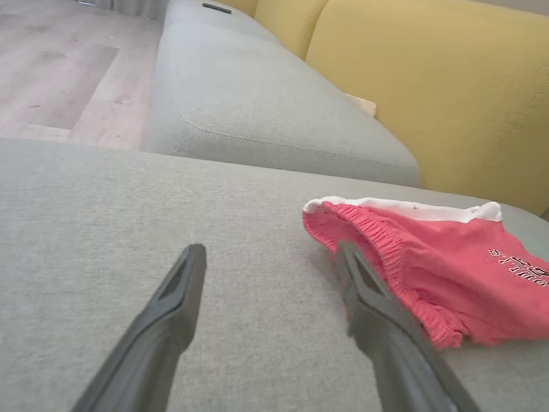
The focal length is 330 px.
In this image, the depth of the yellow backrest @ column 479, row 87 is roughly 27.5 in.
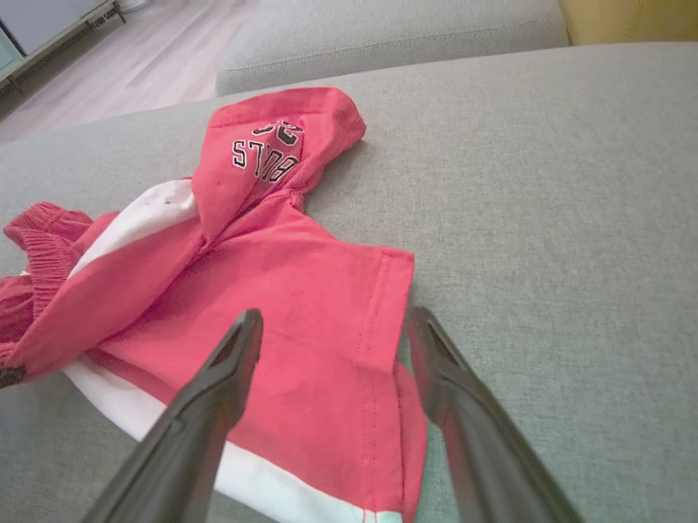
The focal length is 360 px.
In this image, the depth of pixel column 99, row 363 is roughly 7.5 in.
